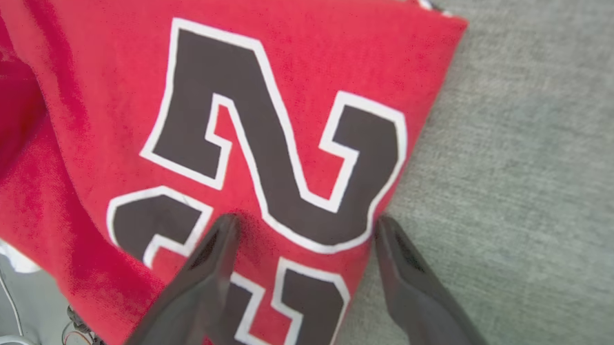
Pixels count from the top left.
the surface at (439, 35) camera range:
3.4 inches
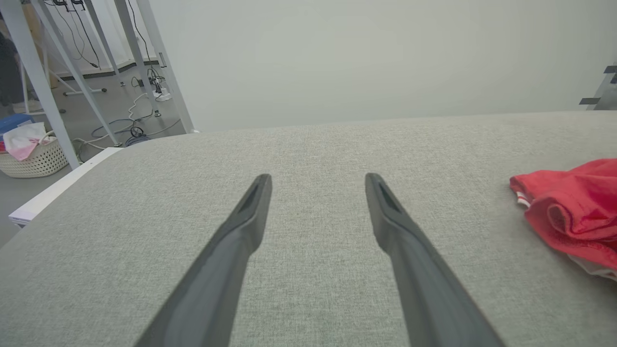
the surface at (245, 151) camera range:
13.6 inches
